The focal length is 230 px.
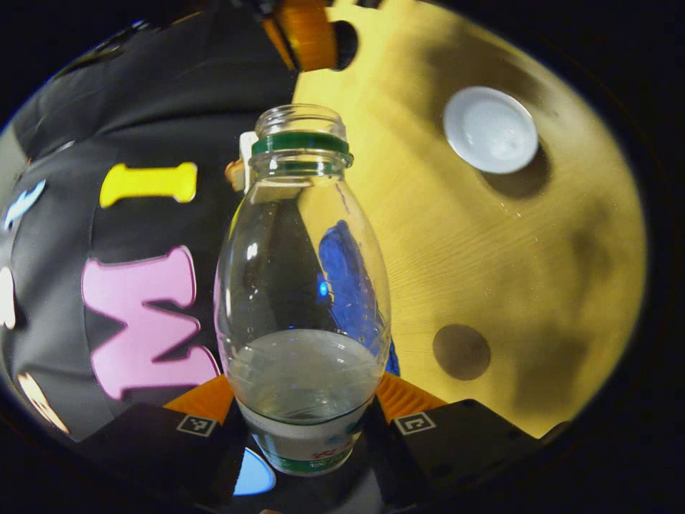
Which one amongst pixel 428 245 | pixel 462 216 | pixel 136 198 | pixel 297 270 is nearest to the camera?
pixel 297 270

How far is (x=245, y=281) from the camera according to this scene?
69 mm

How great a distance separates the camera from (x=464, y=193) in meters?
0.211

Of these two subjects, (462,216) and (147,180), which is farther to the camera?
(147,180)

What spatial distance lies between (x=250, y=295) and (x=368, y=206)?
0.360 meters

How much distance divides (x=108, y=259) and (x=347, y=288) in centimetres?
58.1

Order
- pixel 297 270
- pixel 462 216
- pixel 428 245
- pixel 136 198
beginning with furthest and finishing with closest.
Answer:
pixel 136 198 > pixel 428 245 > pixel 462 216 > pixel 297 270

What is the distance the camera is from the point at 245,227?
0.073 meters

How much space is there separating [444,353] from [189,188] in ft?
2.222

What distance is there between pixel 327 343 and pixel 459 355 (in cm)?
26.9

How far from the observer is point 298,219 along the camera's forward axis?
0.071 m

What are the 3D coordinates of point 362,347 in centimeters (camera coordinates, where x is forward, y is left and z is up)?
(7.7, -0.9, -3.7)

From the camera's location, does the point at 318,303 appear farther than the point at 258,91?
No

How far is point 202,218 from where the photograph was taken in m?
0.495

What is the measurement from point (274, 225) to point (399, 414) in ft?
0.317

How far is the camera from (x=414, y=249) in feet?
1.051

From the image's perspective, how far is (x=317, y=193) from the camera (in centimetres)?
7.4

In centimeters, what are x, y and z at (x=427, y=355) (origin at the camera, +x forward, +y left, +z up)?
(31.0, -14.0, -16.9)

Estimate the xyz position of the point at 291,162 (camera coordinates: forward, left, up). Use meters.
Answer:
(0.073, 0.017, 0.038)

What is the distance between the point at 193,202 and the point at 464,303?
0.632 metres

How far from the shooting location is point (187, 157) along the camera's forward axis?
44.5 centimetres

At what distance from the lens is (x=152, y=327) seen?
0.313 meters
